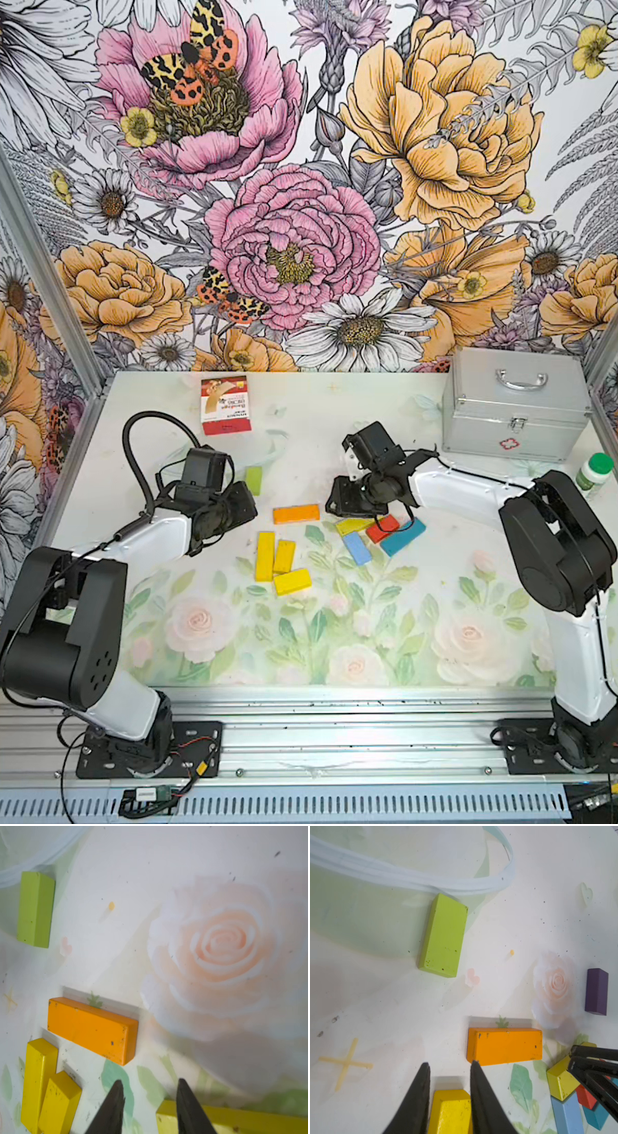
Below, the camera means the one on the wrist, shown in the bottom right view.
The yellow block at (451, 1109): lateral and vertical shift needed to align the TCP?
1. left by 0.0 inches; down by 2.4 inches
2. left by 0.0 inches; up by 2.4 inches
1
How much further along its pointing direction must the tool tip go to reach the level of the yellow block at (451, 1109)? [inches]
0.6 inches
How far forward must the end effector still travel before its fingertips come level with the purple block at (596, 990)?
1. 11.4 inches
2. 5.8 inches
2
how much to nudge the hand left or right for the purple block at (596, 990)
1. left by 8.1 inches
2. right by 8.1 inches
2
